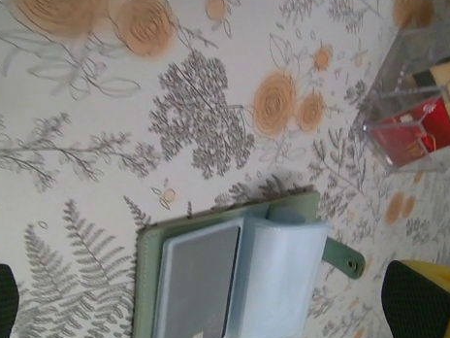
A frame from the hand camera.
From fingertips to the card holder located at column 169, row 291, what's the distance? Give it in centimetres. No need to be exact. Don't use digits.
thirteen centimetres
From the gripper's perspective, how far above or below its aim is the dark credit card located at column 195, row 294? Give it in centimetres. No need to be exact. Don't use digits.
eleven centimetres down
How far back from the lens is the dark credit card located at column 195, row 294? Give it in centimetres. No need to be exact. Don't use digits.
twenty-three centimetres
